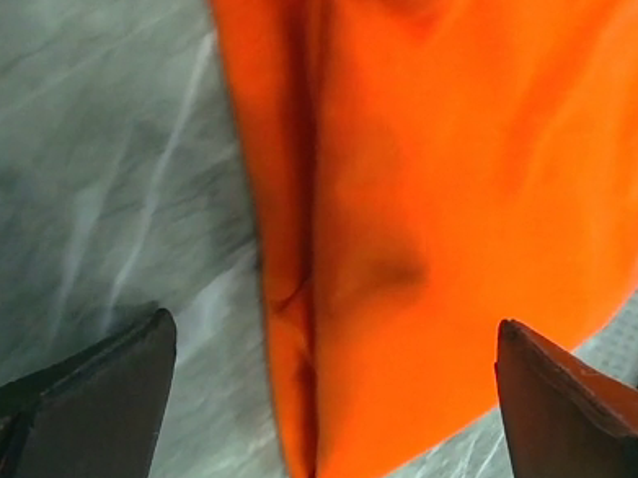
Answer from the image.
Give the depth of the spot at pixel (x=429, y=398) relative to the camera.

0.199 m

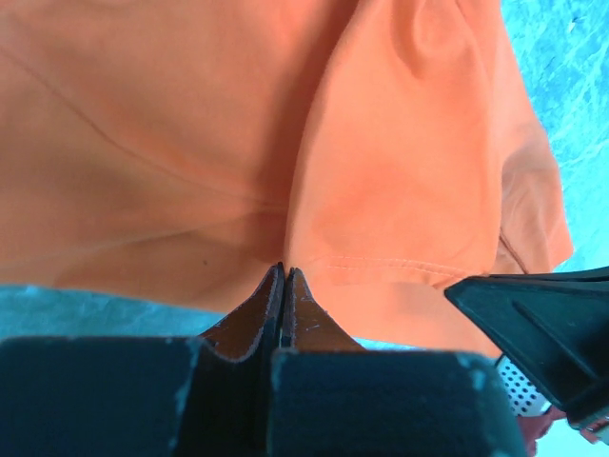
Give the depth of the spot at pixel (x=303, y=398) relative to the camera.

0.031 m

